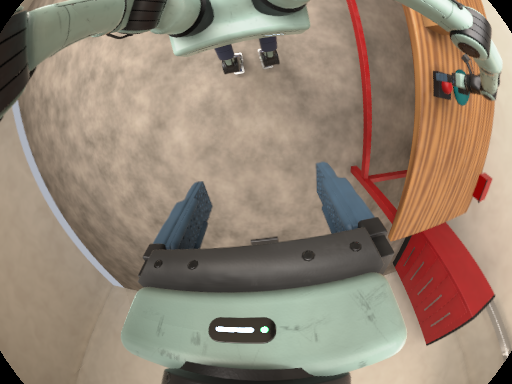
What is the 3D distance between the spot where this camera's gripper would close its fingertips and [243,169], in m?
1.364

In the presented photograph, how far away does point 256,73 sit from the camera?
3.576 feet

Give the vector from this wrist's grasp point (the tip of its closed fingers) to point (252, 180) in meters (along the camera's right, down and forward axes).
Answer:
(-0.034, -0.093, 1.401)

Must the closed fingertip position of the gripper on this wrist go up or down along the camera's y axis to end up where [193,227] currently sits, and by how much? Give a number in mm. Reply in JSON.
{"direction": "down", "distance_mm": 30}

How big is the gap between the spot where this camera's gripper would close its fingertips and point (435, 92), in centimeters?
83.7

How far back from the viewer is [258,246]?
6.7cm

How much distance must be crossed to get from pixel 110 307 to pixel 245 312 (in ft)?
16.789

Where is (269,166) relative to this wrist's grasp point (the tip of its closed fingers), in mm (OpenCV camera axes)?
(107, -204, 1326)

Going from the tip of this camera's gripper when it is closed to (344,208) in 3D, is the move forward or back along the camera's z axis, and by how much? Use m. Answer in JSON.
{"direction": "back", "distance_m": 0.065}

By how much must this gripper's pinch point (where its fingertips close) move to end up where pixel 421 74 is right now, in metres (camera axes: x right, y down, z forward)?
(0.620, -0.438, 0.219)

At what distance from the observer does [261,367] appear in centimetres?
3.0

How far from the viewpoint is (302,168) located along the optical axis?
4.852 feet

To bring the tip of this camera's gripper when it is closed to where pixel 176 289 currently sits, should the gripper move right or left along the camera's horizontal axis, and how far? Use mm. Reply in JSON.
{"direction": "left", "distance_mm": 34}

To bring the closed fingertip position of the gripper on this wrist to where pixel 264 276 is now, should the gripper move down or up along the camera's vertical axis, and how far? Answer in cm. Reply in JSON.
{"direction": "down", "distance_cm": 3.3}

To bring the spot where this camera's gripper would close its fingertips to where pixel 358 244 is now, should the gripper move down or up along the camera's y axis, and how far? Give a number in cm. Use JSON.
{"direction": "down", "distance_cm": 2.4}

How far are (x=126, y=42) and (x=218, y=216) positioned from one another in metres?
1.890

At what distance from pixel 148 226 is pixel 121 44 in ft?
6.519

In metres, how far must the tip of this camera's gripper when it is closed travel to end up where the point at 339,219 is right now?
0.076

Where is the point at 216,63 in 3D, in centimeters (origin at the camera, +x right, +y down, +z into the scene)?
(-28.1, -91.5, 104.7)

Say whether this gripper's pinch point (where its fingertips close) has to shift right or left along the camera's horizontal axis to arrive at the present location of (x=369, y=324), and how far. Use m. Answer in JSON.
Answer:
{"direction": "right", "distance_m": 0.026}
